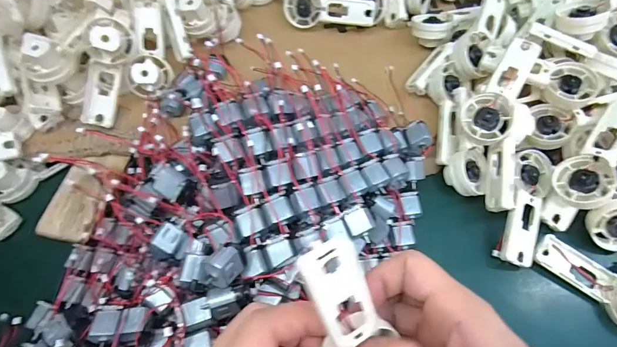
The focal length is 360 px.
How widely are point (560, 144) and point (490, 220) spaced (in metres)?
0.091

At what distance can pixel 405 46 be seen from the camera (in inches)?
14.83

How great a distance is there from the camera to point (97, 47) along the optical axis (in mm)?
313

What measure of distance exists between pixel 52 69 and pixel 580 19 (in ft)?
1.478

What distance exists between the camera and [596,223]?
266 millimetres

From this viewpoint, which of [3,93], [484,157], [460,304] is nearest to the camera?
[460,304]

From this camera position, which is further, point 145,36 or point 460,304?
point 145,36

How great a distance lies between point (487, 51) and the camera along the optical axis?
311mm

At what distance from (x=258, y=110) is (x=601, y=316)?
11.84 inches

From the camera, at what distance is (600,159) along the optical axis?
0.859 ft

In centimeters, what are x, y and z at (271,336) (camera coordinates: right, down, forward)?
(-1.6, 7.2, 16.1)

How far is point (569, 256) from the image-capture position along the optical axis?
27.0 centimetres

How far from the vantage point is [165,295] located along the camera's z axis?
9.79 inches

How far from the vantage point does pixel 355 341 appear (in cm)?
16.6

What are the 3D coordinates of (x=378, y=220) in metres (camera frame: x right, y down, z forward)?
(0.055, 0.036, 0.275)

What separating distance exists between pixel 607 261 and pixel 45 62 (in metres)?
0.499

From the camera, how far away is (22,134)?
0.353 metres

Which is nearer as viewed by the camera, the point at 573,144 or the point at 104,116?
the point at 573,144

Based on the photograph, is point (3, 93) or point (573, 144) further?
point (3, 93)

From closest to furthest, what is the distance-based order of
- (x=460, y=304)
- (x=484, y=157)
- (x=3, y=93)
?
(x=460, y=304)
(x=484, y=157)
(x=3, y=93)

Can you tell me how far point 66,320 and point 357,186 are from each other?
0.730 feet

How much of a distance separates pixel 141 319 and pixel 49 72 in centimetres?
22.9

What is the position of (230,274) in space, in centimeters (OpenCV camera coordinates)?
(-4.5, 5.9, 21.7)
